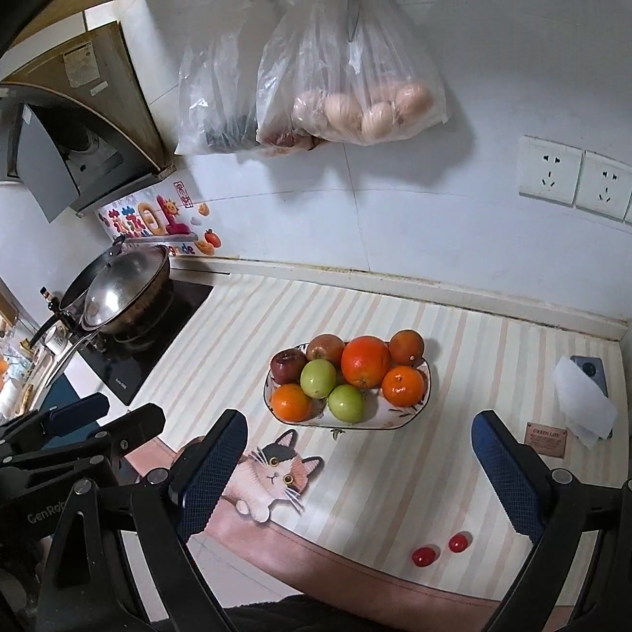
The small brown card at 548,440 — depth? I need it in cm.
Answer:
36.7cm
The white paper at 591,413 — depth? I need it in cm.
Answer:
34.5cm
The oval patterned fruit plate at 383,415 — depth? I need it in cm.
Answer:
44.2cm
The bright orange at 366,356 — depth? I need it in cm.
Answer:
43.6cm
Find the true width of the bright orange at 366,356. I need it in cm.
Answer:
7.2cm
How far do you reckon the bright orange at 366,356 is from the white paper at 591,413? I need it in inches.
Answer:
14.5in
